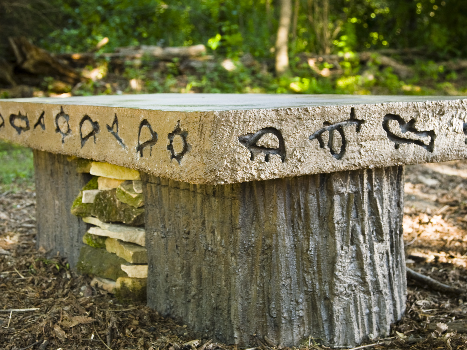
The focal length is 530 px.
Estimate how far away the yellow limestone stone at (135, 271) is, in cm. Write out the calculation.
Endpoints: (120, 268), (147, 269)
Actual span ≈ 12.3 cm
Apparent span = sqrt((147 - 120)^2 + (269 - 268)^2) = 27 px
Distance from the camera = focal length * actual span / apparent span = 530 * 12.3 / 27 = 241.4 cm
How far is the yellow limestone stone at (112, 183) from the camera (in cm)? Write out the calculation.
Endpoints: (97, 177), (123, 181)
Actual span ≈ 12.4 cm
Apparent span = sqrt((123 - 97)^2 + (181 - 177)^2) = 26 px
Distance from the camera = focal length * actual span / apparent span = 530 * 12.4 / 26 = 252.8 cm
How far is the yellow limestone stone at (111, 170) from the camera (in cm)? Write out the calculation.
Endpoints: (90, 167), (139, 175)
Actual span ≈ 23.2 cm
Apparent span = sqrt((139 - 90)^2 + (175 - 167)^2) = 50 px
Distance from the camera = focal length * actual span / apparent span = 530 * 23.2 / 50 = 245.9 cm
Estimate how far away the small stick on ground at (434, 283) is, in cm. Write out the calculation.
Endpoints: (406, 270), (462, 293)
Actual span ≈ 30.2 cm
Apparent span = sqrt((462 - 406)^2 + (293 - 270)^2) = 61 px
Distance from the camera = focal length * actual span / apparent span = 530 * 30.2 / 61 = 262.4 cm
